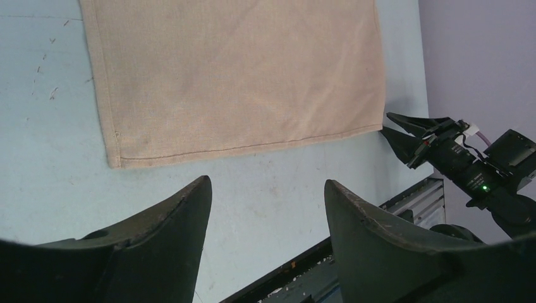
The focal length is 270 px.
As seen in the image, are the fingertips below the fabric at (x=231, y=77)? Yes.
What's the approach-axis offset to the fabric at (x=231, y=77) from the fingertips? 198 mm from the fingertips.
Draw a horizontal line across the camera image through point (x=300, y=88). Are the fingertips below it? Yes.
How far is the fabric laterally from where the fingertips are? For the fabric: 43 mm to the left.
